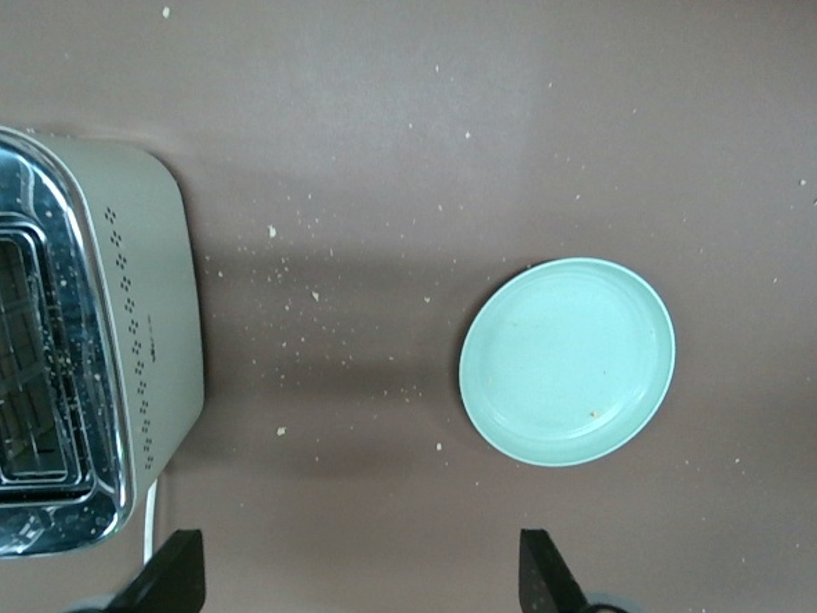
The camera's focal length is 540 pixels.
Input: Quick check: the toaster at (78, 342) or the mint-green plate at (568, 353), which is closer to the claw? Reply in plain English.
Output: The closer one is the toaster.
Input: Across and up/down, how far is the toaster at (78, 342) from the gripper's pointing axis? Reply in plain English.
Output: It's 16.1 cm to the left and 4.9 cm up in the gripper's frame.
